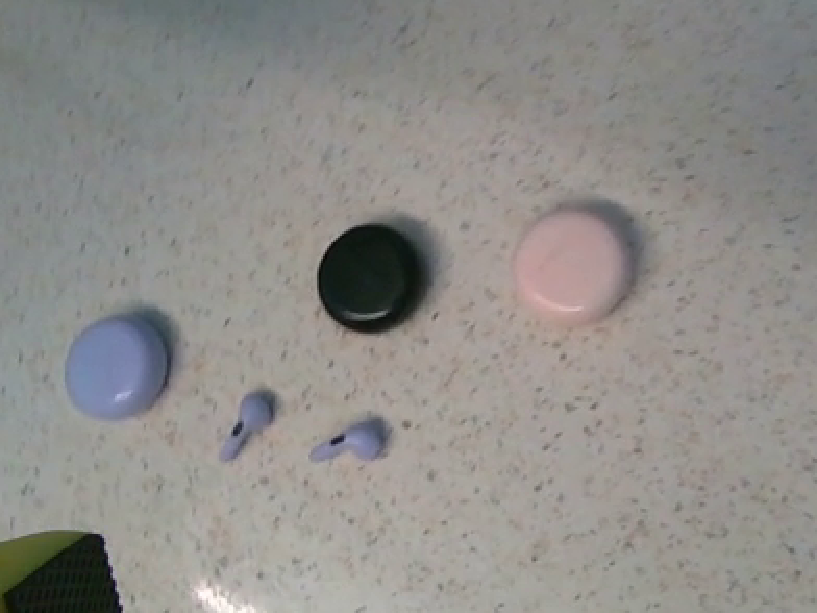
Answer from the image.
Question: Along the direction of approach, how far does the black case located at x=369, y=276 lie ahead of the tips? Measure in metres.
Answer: 0.246 metres

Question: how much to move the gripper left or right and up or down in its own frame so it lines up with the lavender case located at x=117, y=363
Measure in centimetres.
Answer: left: 17.7 centimetres, down: 13.4 centimetres

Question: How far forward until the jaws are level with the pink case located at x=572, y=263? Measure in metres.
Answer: 0.229 metres

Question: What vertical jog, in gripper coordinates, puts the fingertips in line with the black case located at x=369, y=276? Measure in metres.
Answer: down: 0.087 metres

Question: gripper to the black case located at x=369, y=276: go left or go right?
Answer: left

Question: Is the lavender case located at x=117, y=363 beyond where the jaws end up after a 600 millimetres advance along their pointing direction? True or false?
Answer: false

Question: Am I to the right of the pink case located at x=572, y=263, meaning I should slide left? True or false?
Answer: false

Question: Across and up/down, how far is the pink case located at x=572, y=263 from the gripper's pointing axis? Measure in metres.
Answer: right: 0.029 metres, down: 0.073 metres

